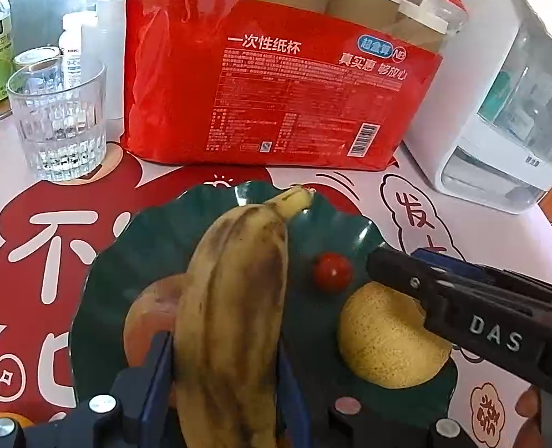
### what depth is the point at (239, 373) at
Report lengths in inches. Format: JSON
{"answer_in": 4}

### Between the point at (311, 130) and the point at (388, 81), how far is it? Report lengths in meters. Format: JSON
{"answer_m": 0.08}

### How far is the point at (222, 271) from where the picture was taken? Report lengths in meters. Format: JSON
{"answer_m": 0.11}

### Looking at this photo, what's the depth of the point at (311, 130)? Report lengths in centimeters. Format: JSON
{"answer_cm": 29}

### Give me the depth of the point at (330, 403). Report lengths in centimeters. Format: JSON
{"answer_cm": 8}

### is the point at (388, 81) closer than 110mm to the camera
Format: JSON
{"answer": false}

